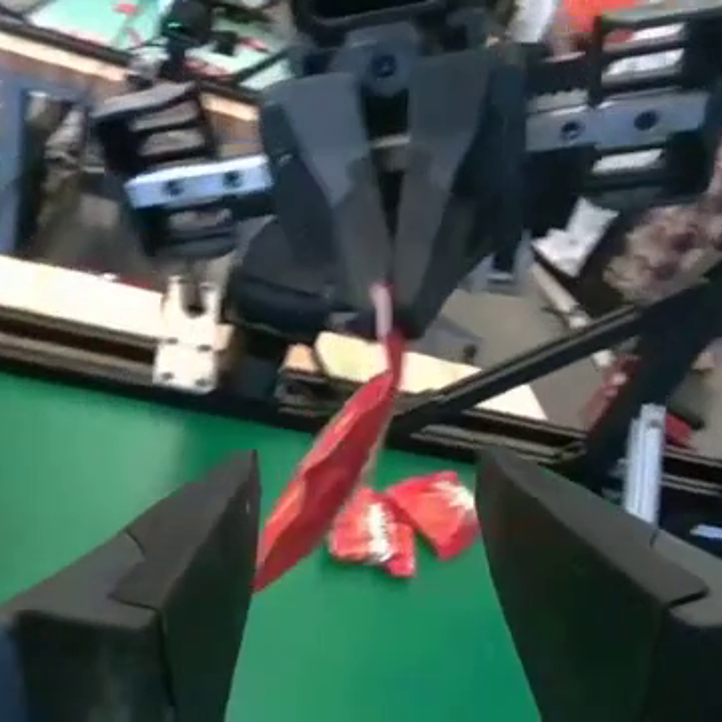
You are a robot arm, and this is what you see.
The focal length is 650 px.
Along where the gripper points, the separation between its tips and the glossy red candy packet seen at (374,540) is 32.0 centimetres.
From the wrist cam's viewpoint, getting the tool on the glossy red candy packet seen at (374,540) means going down.
